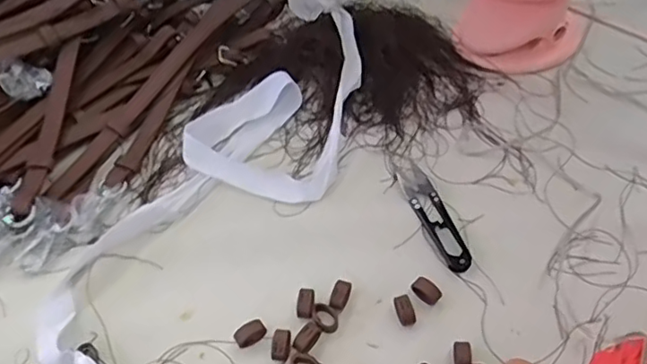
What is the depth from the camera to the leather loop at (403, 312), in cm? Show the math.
Edges: (399, 295), (410, 326)
True size across the line of sight: about 2.3 cm
Apparent size = sqrt((410 - 399)^2 + (326 - 295)^2) = 33 px
Focal length: about 590 px
Depth = focal length * true size / apparent size = 590 * 2.3 / 33 = 41.1 cm
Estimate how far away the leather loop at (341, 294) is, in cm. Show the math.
Edges: (345, 281), (334, 310)
True size across the line of sight: about 2.2 cm
Apparent size = sqrt((345 - 334)^2 + (310 - 281)^2) = 31 px
Depth = focal length * true size / apparent size = 590 * 2.2 / 31 = 41.9 cm
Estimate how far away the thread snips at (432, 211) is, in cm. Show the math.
Edges: (402, 162), (464, 273)
True size across the line of sight: about 9.8 cm
Apparent size = sqrt((464 - 402)^2 + (273 - 162)^2) = 127 px
Depth = focal length * true size / apparent size = 590 * 9.8 / 127 = 45.5 cm
